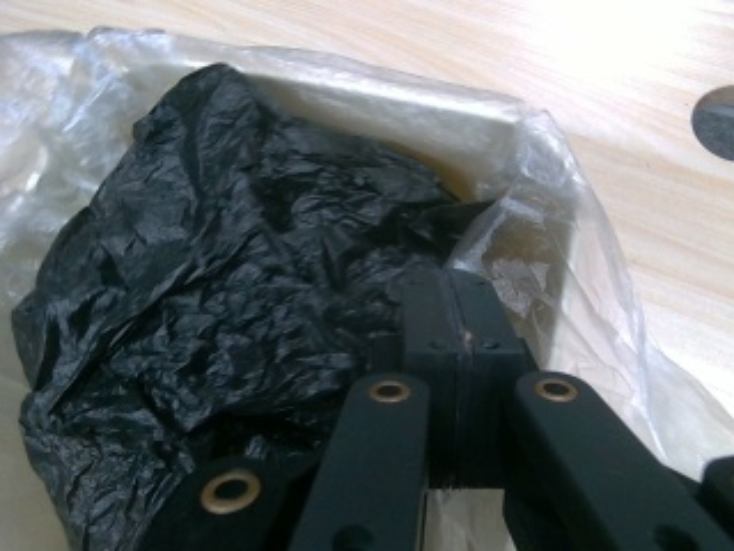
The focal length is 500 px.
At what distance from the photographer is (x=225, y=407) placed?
0.357 feet

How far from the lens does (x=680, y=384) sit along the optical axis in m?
0.228

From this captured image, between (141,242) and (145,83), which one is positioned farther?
(145,83)

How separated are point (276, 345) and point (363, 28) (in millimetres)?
277

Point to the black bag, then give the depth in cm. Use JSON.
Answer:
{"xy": [221, 299], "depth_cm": 11.9}

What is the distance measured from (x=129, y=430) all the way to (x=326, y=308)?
0.053 metres

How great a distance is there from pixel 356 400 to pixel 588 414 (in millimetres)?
31

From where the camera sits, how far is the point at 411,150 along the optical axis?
12.4cm

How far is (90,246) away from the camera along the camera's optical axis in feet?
0.346

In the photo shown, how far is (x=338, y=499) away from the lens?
5.1 cm

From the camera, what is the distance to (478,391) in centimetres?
7.8

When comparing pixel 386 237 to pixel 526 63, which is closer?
pixel 386 237

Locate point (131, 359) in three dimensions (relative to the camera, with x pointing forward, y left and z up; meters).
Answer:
(0.118, 0.054, -0.019)

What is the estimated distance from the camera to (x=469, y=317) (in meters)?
0.087

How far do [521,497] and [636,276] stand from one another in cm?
21.5

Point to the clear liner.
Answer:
[586,276]

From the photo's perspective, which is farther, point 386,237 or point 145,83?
point 145,83

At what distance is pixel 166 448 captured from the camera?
11.0cm

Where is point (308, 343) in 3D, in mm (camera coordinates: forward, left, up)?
(108, 12, -15)
